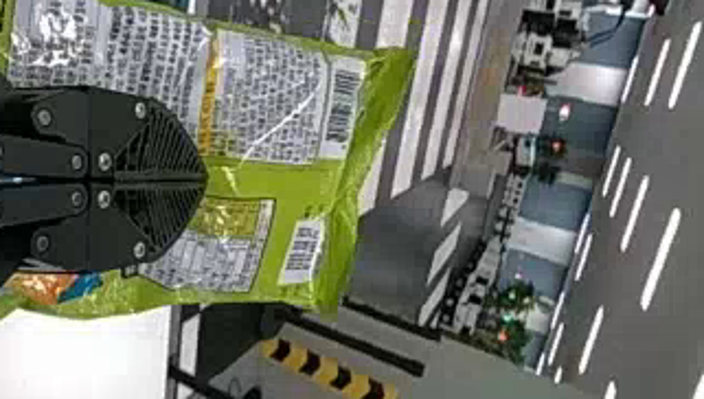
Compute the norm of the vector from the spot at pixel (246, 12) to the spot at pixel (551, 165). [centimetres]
1349.8 centimetres
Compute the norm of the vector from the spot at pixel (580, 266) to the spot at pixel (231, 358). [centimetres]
1127.7 centimetres
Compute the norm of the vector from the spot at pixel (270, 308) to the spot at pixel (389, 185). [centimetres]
180.8 centimetres
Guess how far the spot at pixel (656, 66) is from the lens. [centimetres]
924.9 centimetres
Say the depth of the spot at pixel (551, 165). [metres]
13.794 metres
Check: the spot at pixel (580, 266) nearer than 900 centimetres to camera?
no
